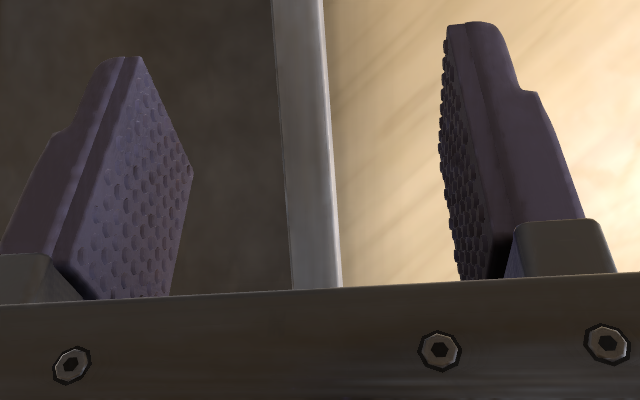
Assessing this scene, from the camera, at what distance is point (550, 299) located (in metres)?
0.064

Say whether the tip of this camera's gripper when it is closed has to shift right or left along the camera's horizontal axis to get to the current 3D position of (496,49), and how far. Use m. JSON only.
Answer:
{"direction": "right", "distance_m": 0.037}

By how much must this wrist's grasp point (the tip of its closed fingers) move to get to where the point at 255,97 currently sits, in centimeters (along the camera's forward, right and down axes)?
(20.4, -3.4, -4.0)

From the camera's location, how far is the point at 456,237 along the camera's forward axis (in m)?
0.118

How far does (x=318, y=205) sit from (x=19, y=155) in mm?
272

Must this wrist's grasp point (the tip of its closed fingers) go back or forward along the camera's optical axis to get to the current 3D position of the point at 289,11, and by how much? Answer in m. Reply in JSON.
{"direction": "forward", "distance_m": 0.024}

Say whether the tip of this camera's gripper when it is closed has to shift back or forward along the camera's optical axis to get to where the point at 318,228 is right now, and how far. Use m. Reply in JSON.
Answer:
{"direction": "forward", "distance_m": 0.026}

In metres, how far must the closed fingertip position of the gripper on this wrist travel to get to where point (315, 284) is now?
0.053

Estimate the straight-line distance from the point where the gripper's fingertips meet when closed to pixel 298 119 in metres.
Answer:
0.025

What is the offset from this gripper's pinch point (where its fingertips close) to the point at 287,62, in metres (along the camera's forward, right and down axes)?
(0.025, -0.005, -0.017)

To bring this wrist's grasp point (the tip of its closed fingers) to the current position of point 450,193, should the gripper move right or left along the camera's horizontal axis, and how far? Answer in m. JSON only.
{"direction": "right", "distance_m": 0.032}

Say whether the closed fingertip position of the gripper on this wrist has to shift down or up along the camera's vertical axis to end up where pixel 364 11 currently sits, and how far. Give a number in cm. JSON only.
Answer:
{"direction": "up", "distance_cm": 8.9}

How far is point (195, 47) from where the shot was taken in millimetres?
335

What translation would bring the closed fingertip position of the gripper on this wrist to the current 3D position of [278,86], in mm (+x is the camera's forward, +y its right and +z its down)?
(26, -8, -10)

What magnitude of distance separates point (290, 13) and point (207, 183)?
200 millimetres

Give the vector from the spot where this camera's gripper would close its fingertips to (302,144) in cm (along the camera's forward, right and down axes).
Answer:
(2.6, -0.1, 0.6)

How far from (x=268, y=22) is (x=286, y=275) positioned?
5.92 inches

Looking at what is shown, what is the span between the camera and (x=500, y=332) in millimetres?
63

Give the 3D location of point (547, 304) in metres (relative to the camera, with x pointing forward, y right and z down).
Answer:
(0.064, 0.026, 0.012)

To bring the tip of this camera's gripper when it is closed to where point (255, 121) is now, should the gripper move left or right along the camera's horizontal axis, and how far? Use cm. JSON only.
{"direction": "left", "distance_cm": 3.4}
